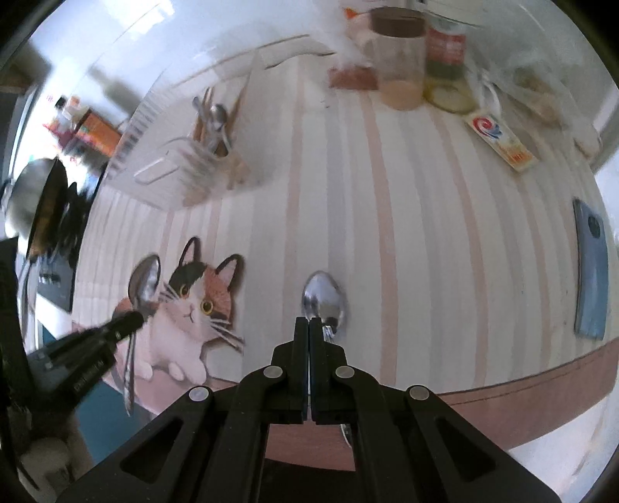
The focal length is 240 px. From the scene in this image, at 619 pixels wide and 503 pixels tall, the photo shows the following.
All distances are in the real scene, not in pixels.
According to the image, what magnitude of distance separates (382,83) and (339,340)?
28.0 cm

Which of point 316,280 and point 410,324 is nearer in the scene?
point 410,324

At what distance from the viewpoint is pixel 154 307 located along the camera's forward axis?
0.254m

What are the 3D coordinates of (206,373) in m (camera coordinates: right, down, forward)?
(-0.107, 0.114, 0.215)

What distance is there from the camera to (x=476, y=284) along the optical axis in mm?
168

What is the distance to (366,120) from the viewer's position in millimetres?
232

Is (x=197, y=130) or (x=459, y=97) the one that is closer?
(x=459, y=97)

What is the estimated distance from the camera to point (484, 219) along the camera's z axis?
0.576 feet

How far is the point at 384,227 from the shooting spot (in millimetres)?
201

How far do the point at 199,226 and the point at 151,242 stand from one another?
9.4 cm

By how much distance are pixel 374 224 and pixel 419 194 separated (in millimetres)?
54

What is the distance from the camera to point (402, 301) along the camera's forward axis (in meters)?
0.184

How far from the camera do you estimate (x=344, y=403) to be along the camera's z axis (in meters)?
0.064

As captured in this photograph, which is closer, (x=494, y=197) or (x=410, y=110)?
(x=494, y=197)

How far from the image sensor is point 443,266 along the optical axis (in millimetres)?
179

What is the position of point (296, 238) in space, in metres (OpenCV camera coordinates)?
(-0.011, -0.024, 0.221)

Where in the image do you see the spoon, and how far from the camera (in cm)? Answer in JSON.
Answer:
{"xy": [324, 300], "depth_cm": 19.5}

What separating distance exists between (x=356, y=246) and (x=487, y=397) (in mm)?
187
